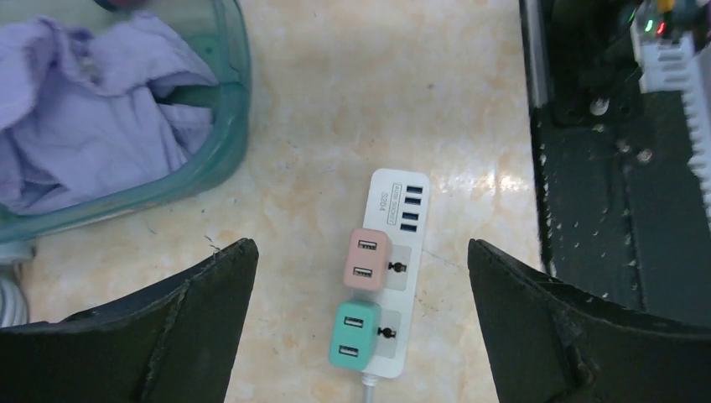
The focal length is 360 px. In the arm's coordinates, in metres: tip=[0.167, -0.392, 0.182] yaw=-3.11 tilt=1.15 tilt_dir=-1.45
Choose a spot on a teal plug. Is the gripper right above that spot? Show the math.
Teal plug: pixel (354, 339)
Where the gripper would land: (399, 273)
Error right in the image ≈ -0.024 m
Error up in the image ≈ -0.044 m
Image right, in the arm's axes = (cos(yaw), sin(yaw)) = (cos(-3.11), sin(-3.11)) = (-1.000, -0.032)
Image up, in the arm's axes = (-sin(yaw), cos(yaw)) = (0.032, -1.000)
Move = error right × image right + error up × image up = -0.024 × (-1.000, -0.032) + (-0.044) × (0.032, -1.000) = (0.023, 0.045) m
New position = tip + move = (0.167, -0.392) + (0.023, 0.045) = (0.190, -0.347) m
Distance to move = √(0.023² + 0.045²) = 0.051 m
Lined up (within 0.02 m)? 0.051 ≥ 0.02, so no
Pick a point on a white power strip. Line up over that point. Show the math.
White power strip: pixel (398, 195)
Where the gripper would land: (399, 273)
Error right in the image ≈ 0.002 m
Error up in the image ≈ 0.062 m
Image right, in the arm's axes = (cos(yaw), sin(yaw)) = (cos(-3.11), sin(-3.11)) = (-1.000, -0.032)
Image up, in the arm's axes = (-sin(yaw), cos(yaw)) = (0.032, -1.000)
Move = error right × image right + error up × image up = 0.002 × (-1.000, -0.032) + 0.062 × (0.032, -1.000) = (0.000, -0.062) m
New position = tip + move = (0.167, -0.392) + (0.000, -0.062) = (0.167, -0.454) m
Distance to move = √(0.000² + (-0.062)²) = 0.062 m
Lined up before the move (within 0.02 m)? 0.062 ≥ 0.02, so no
